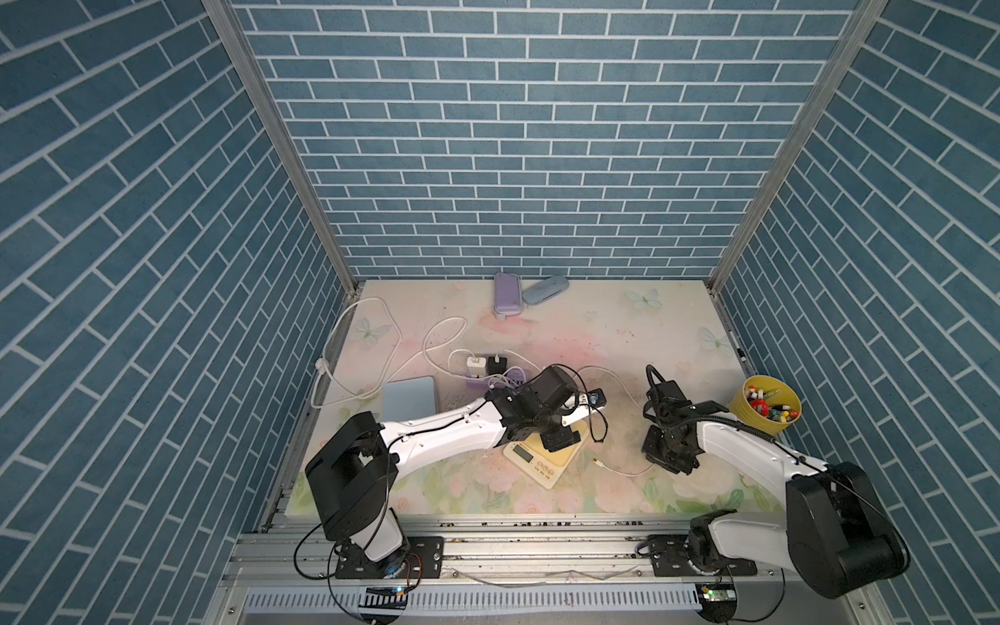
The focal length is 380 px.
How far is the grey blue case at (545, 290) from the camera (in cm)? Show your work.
Real span ≈ 16.4 cm
Edge pixels: (523, 301), (567, 278)
Apparent span = √((567 − 523)² + (301 − 278)²) = 50 px
Distance = focal length × real span / apparent span = 380 × 16.4 / 50 = 124.6 cm
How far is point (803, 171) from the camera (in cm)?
90.2
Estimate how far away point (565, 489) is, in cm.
83.9
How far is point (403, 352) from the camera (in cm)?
106.3
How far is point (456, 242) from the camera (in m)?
1.143
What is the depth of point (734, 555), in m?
0.616
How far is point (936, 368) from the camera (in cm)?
61.2
